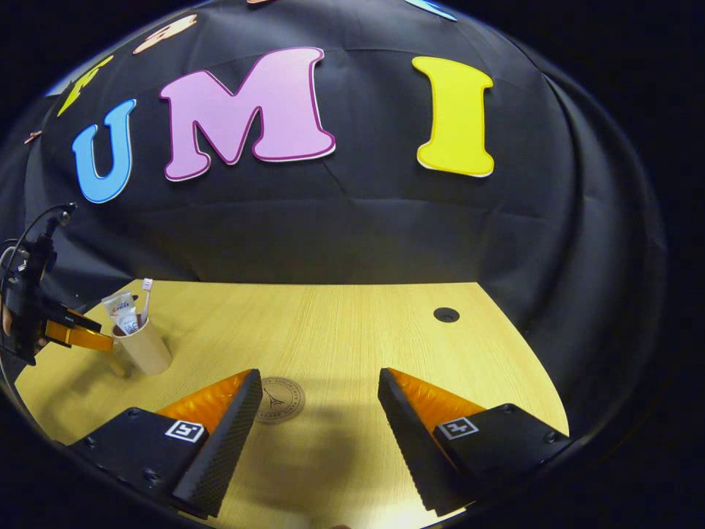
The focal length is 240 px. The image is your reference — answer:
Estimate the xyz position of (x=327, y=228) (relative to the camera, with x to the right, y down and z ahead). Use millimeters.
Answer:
(-50, -84, 485)

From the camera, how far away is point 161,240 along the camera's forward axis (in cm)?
47.2

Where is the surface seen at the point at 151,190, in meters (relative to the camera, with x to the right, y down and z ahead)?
(-0.454, -0.205, 0.378)

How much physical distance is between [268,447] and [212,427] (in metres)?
0.190

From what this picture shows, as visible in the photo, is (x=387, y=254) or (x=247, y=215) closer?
(x=247, y=215)

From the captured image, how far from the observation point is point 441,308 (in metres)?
0.472

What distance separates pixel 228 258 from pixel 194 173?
0.816 ft

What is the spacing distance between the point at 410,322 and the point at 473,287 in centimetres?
24.0

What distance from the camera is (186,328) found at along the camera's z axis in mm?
378

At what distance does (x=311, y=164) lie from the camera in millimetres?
399

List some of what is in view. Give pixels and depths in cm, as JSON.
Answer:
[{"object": "bare wooden desktop", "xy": [345, 330], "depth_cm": 40.6}]

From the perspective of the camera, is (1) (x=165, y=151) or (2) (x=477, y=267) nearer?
(1) (x=165, y=151)

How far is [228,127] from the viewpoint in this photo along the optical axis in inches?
12.92

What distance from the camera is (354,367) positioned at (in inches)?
12.48

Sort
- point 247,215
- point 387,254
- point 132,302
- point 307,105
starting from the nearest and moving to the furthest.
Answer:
1. point 132,302
2. point 307,105
3. point 247,215
4. point 387,254

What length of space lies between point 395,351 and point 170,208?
0.580 meters

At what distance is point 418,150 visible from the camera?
0.389 meters

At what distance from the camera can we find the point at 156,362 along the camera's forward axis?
0.249 m
